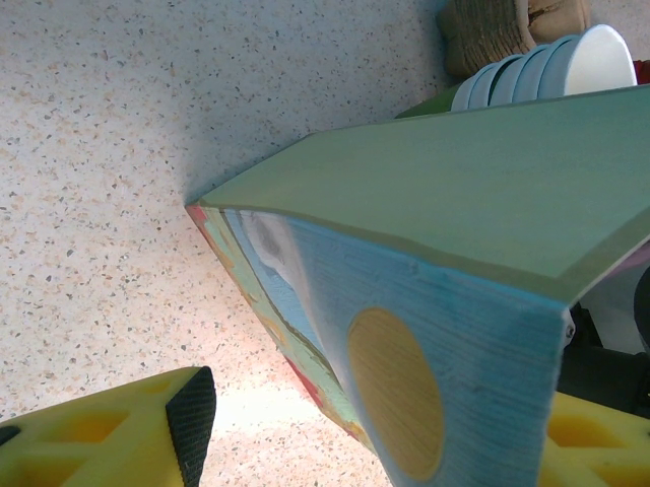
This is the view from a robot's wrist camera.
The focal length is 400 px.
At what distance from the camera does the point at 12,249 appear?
22.8 cm.
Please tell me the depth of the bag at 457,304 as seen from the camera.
5.7 cm.
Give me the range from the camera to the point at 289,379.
32.5 cm.
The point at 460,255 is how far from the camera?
6.1 cm.
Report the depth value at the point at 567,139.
9.0 cm.
